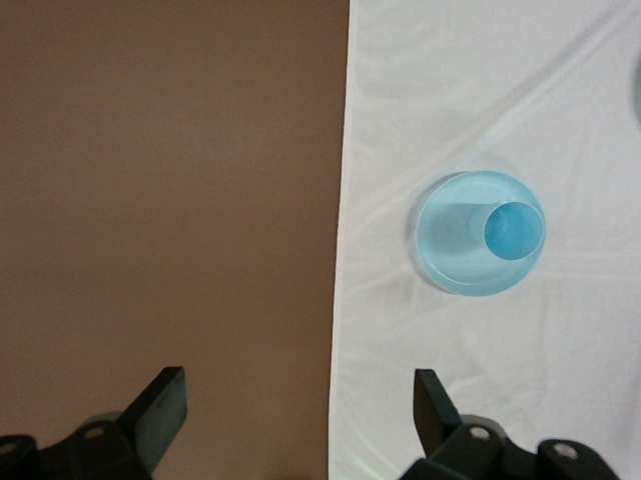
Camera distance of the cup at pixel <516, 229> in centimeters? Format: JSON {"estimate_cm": 51.9}
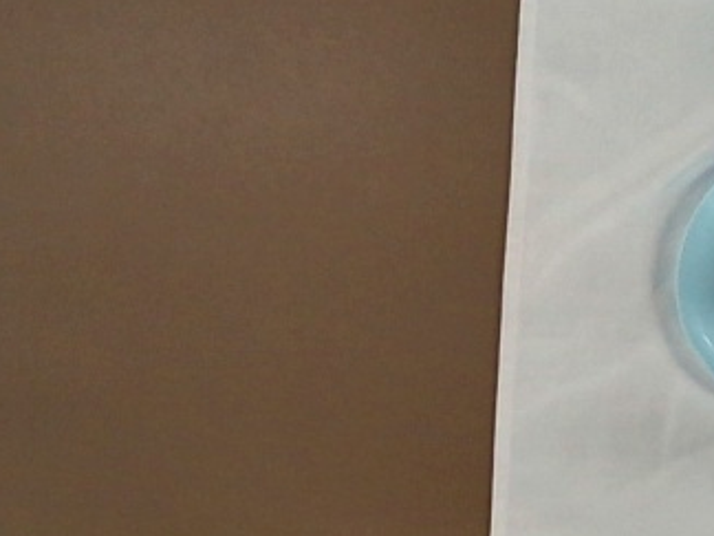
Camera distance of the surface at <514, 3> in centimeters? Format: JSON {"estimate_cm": 55.4}
